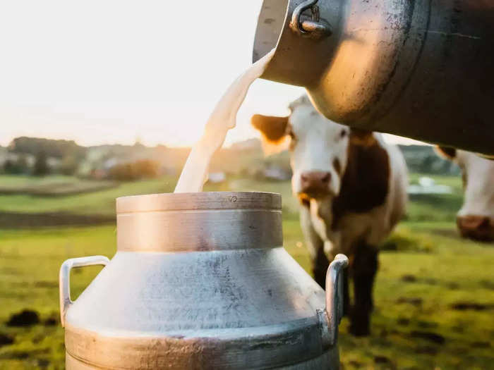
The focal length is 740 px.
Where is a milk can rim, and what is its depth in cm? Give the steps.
Position in the image: (200, 201)
Endpoints: (116, 203), (280, 199)
Apparent span = √((280 − 116)² + (203 − 199)²) = 164 px
Physical span ≈ 21.8 cm
Depth = focal length × physical span ÷ apparent span = 740 × 21.8 ÷ 164 = 98.4 cm
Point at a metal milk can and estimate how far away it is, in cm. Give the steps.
Position in the image: (202, 292)
Endpoints: (60, 290), (339, 292)
Apparent span = √((339 − 60)² + (292 − 290)²) = 279 px
Physical span ≈ 36.5 cm
Depth = focal length × physical span ÷ apparent span = 740 × 36.5 ÷ 279 = 96.8 cm
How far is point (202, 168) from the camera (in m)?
1.094
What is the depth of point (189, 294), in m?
0.945
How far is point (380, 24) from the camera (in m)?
1.034
